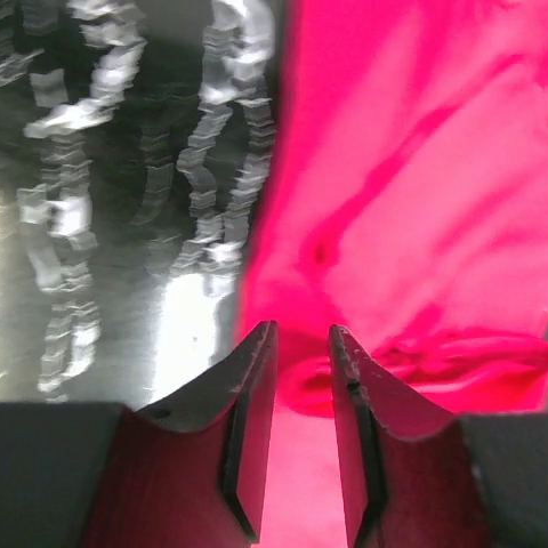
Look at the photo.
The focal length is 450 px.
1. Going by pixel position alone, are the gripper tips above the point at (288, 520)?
Yes.
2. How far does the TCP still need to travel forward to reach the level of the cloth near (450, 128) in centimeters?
Approximately 12.2 centimetres.
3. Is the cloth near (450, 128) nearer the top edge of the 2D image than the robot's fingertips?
Yes.
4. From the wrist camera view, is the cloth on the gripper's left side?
No.
